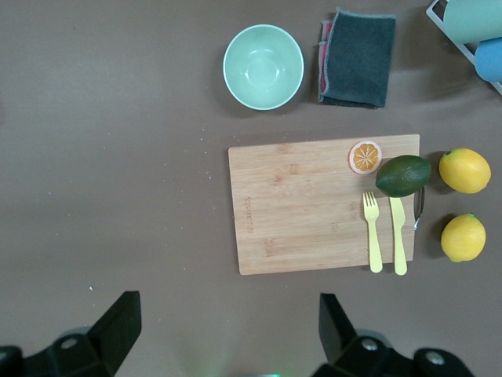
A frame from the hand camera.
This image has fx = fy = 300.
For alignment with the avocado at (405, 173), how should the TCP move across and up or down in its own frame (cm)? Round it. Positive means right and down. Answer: +25, -5
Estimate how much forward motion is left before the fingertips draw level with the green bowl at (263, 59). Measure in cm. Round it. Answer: 35
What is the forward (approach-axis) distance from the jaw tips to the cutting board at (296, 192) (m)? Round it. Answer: 0.38
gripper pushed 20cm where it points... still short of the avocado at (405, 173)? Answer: yes
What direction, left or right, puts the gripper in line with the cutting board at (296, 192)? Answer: right
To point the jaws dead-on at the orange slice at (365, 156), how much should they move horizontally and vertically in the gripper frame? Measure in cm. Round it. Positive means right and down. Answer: +21, -7
